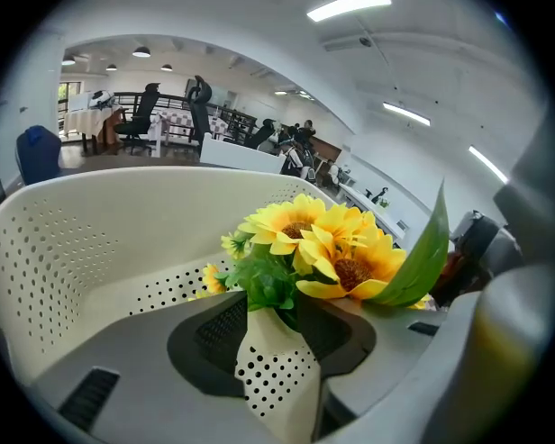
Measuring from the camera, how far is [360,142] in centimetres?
388.4

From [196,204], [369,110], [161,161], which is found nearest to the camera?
[196,204]

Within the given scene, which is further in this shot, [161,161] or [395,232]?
[395,232]

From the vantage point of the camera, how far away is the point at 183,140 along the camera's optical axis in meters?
2.29

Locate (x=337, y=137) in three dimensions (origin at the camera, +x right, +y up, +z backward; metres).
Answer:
(2.325, 3.269, -4.494)

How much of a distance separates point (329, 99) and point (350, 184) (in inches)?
112.52

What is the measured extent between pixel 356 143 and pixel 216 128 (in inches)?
181.84

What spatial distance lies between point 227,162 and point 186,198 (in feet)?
1.44

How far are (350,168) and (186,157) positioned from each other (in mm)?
4953

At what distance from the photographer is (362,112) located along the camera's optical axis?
129.96 inches

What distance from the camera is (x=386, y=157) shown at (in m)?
3.36

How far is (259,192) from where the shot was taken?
18.4 cm

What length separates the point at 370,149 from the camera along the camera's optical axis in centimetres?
367.9

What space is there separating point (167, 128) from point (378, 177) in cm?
534.8

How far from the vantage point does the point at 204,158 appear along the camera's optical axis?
1.423 ft

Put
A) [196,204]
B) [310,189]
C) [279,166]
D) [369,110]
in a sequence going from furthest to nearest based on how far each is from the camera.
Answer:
[369,110] > [279,166] > [310,189] > [196,204]

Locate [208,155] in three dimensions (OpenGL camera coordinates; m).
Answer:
(-0.253, 0.246, -0.436)

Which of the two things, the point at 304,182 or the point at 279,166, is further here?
the point at 279,166

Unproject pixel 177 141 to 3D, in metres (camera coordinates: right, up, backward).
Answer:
(-2.058, 1.656, -2.147)

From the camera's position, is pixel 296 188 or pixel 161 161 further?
pixel 161 161

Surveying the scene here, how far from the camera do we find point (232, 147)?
46.5 centimetres

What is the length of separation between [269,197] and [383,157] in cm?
508.0

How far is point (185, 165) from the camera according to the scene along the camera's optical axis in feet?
1.26
